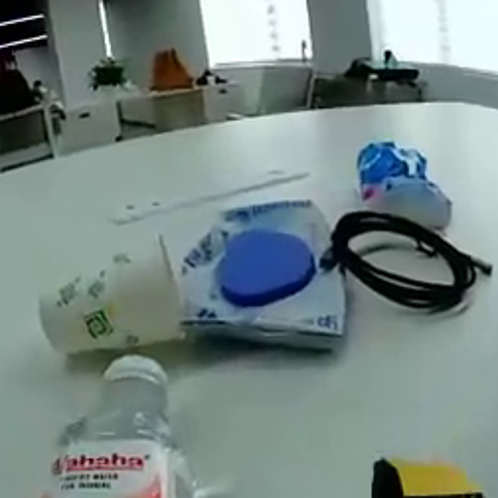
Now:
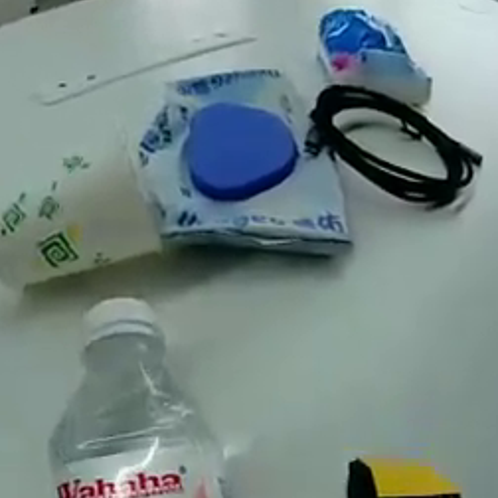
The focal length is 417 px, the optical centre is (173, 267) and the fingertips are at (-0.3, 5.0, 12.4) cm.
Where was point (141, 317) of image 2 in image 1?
[149, 368]
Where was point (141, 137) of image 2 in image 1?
[186, 253]
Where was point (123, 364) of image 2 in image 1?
[125, 400]
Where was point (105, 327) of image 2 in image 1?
[118, 372]
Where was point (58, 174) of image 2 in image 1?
[107, 266]
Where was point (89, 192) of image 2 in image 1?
[129, 282]
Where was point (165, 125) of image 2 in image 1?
[207, 246]
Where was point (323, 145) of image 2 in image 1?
[335, 261]
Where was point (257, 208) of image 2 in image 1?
[270, 310]
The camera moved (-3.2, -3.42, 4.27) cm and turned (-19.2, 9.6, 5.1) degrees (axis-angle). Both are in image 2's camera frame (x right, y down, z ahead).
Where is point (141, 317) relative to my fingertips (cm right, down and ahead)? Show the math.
In image 1: (149, 368)
Lens distortion: small
With the camera's turn undone = (149, 368) rotated by (19.2, -9.6, -5.1) degrees = (81, 232)
Shift in y = 232 - 317 = -85 px
Pixels from centre = 232 - 267 = -35 px
Depth = (focal length * move down - pixels from centre * move ahead) / shift = (417 * (-3.42) - (-35) * 4.27) / (-85) = (-1426.14 - (-149.45)) / (-85) = -1276.69 / (-85) = 15.0 cm
Right of the camera = (x - centre x) * depth / focal length = (141 - 173) * 15.0 / 417 = -1.2 cm
Down from the camera = (y - centre y) * depth / focal length = (317 - 267) * 15.0 / 417 = 1.8 cm
Offset = (right, down, depth) - fingertips = (-1.2, 1.8, 15.0) - (-0.3, 5.0, 12.4) = (-0.9, -3.2, 2.6) cm
Would the fingertips close on that exact spot? no
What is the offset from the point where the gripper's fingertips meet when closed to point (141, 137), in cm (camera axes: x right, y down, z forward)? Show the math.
In image 1: (186, 253)
Lens distortion: small
With the camera's turn undone = (186, 253) rotated by (19.2, -9.6, -5.1) degrees = (106, 107)
Shift in x = 106 - 141 = -35 px
Pixels from centre = 106 - 173 = -67 px
Depth = (focal length * move right - pixels from centre * move ahead) / shift = (417 * (-3.2) - (-67) * 4.27) / (-35) = (-1334.4 - (-286.09)) / (-35) = -1048.31 / (-35) = 30.0 cm
Right of the camera: about -2.4 cm
Down from the camera: about -9.7 cm
Offset = (right, down, depth) - fingertips = (-2.4, -9.7, 30.0) - (-0.3, 5.0, 12.4) = (-2.1, -14.7, 17.6) cm
Would the fingertips close on that exact spot? no
